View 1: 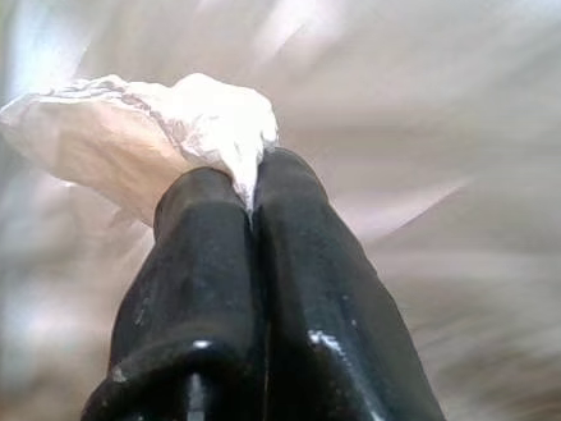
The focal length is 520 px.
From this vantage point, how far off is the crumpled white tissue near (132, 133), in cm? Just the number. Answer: 10.7
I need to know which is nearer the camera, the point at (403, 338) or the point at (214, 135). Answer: point at (403, 338)
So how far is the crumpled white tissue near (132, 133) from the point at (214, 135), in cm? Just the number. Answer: 2.4
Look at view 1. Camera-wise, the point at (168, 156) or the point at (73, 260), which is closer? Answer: point at (168, 156)
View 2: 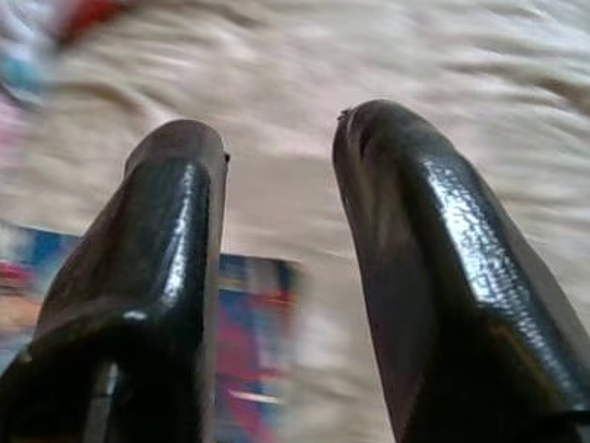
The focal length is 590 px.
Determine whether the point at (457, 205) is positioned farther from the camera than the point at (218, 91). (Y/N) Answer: N
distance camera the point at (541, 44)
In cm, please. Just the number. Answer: 45.5
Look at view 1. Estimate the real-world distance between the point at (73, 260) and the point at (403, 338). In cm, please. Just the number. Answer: 11.8
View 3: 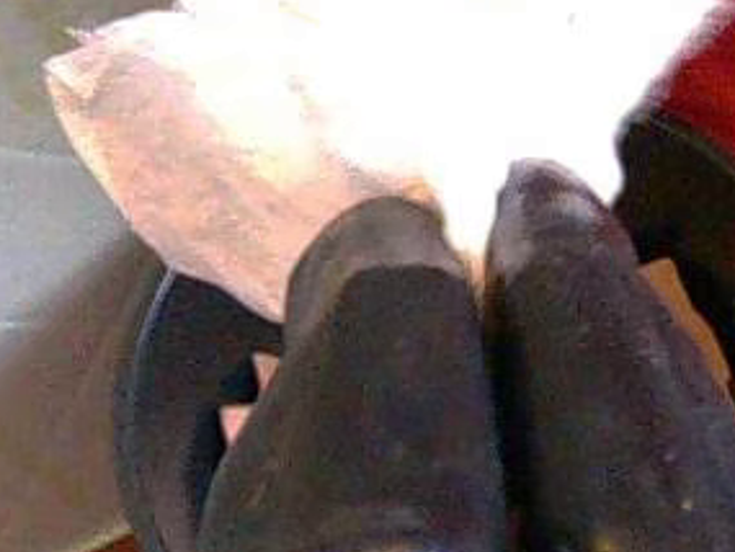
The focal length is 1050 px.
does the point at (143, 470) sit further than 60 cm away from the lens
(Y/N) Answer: N
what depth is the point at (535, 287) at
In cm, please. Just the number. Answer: 7.1
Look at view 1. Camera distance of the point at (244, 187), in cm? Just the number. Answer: 8.0
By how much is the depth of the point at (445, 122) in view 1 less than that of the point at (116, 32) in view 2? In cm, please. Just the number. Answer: 33.5
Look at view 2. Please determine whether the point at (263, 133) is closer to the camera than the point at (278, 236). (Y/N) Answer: N
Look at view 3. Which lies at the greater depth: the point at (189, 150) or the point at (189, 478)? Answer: point at (189, 478)
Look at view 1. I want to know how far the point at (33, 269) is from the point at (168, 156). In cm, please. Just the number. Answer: 8.0
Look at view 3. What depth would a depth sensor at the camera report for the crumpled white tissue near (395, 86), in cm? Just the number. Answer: 10.1
